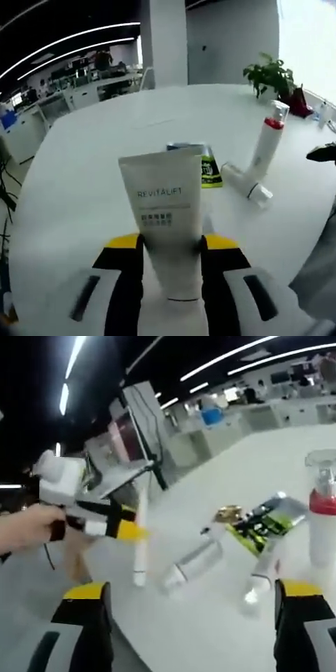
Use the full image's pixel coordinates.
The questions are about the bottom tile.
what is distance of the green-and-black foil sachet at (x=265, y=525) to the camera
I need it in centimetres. It's about 32.5 cm away.
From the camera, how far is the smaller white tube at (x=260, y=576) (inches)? Approximately 8.2 in.
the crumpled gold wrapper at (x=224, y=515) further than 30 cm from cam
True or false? true
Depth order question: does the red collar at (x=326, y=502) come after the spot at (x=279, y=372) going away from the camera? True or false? false
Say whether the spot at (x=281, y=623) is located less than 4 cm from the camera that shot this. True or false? false
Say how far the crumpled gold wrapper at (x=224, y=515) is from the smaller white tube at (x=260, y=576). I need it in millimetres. About 233 mm, straight-line.
